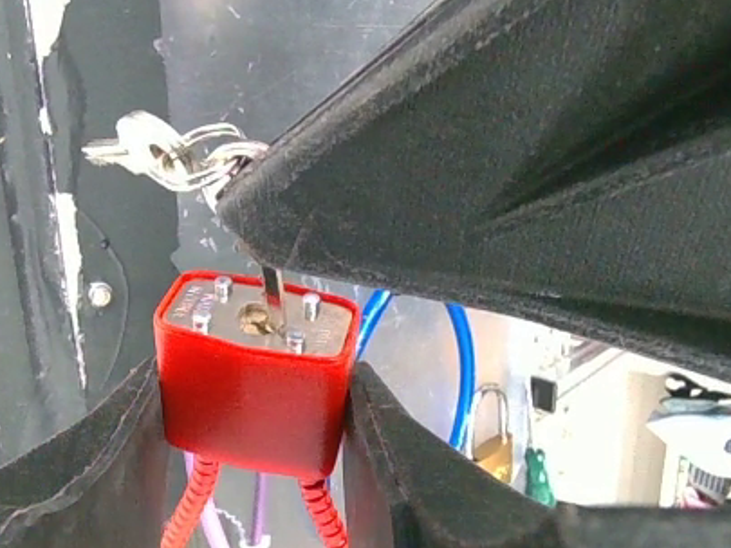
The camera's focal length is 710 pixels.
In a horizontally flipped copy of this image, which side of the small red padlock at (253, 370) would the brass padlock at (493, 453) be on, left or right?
Left.
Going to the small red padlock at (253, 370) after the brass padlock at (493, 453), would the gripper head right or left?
Left.
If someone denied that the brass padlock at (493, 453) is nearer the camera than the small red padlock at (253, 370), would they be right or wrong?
Right.
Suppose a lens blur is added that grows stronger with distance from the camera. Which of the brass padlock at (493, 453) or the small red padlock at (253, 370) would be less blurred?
The small red padlock.
